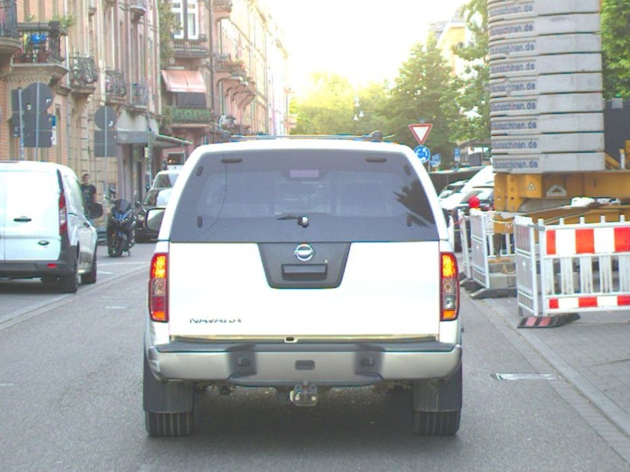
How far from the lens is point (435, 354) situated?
40.9ft

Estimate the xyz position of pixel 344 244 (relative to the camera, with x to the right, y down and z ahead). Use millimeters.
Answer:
(158, 42, 12403)

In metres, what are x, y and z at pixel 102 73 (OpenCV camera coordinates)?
(-6.00, -4.56, 65.26)

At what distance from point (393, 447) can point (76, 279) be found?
19.2 metres

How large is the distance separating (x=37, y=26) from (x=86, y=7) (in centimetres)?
1559

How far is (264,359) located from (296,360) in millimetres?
176

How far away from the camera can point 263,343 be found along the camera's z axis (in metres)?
12.6

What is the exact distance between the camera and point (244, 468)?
12.2 metres

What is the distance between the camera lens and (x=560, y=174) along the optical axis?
106 feet

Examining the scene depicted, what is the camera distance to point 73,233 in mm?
31340

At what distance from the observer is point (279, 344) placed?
12541 millimetres

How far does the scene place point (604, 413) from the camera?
15.1 m

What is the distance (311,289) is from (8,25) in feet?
127

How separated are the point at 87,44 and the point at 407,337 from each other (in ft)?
175

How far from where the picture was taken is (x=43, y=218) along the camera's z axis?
31.3 m

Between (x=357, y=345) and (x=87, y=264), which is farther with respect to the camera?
(x=87, y=264)

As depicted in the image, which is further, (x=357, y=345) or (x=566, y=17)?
(x=566, y=17)

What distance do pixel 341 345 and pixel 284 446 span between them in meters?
0.93

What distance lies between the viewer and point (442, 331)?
12528 millimetres

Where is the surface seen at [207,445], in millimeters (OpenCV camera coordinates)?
(-618, 1199, 13317)
